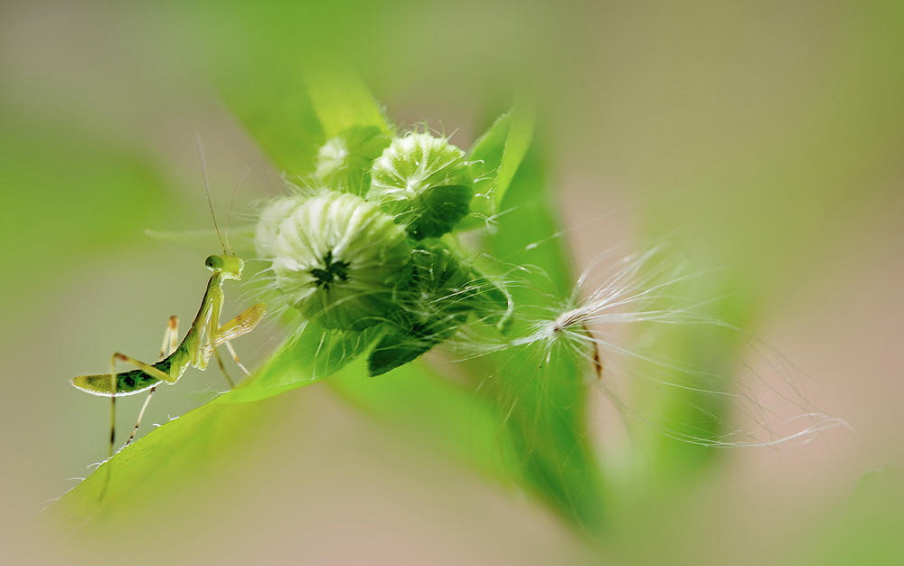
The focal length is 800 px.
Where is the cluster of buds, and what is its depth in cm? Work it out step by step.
Location: (381, 243)
Edge pixels: (319, 151), (446, 337)
Size in pixels = √((446 − 319)² + (337 − 151)²) = 225 px
True size ≈ 1.1 cm
Distance = focal length × true size / size in pixels = 800 × 1.1 / 225 = 3.9 cm
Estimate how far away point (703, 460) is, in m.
0.053
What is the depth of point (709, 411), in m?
0.051
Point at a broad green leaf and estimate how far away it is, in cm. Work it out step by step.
Location: (205, 424)
Edge pixels: (59, 514), (373, 332)
Size in pixels = √((373 − 59)² + (514 − 332)²) = 363 px
True size ≈ 1.9 cm
Distance = focal length × true size / size in pixels = 800 × 1.9 / 363 = 4.2 cm
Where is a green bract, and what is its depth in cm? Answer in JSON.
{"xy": [436, 307], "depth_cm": 4.0}
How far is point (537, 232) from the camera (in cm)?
4.8
